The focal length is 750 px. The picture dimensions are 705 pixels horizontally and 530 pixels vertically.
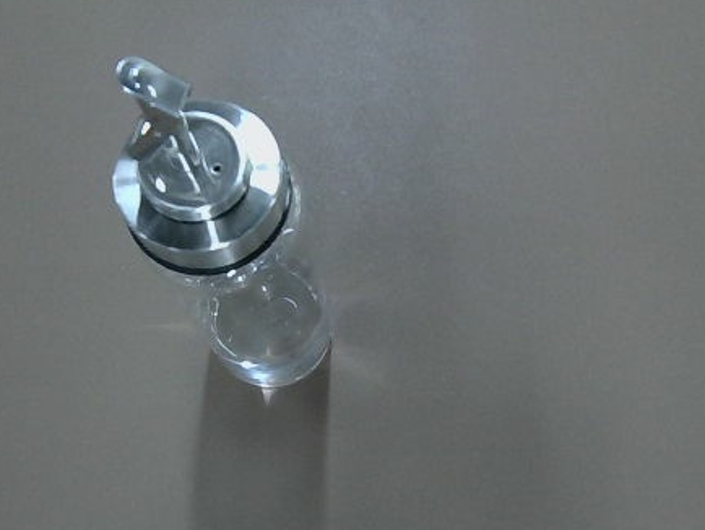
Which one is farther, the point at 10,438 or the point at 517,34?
the point at 517,34

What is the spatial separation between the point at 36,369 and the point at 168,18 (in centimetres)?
21.5

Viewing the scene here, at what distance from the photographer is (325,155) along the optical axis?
0.412 m

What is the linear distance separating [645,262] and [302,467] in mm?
202

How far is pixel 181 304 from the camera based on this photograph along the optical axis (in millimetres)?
384

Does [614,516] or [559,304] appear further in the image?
[559,304]

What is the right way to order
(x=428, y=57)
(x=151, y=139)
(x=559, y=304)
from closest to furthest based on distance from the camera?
(x=151, y=139), (x=559, y=304), (x=428, y=57)

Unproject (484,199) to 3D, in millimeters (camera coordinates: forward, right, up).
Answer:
(402, 70, 35)

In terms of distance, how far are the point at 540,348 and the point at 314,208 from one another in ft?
0.449

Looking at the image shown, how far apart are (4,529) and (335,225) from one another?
0.221 m

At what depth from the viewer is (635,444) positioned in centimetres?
35.8

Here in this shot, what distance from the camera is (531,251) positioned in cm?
39.2

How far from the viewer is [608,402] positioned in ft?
1.197

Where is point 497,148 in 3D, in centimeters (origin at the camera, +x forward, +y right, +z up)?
(41.3, 7.8, 6.2)

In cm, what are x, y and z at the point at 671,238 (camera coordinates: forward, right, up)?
(39.4, 16.4, 1.3)

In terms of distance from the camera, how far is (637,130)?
415mm

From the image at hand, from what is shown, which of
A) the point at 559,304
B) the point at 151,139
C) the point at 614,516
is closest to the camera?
the point at 151,139

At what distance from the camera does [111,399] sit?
36.7cm

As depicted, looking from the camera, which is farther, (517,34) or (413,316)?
(517,34)

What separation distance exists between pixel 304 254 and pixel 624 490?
0.193 metres

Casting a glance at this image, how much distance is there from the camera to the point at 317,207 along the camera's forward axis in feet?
1.318

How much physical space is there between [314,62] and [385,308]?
0.493ft

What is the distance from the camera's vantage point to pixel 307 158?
412mm
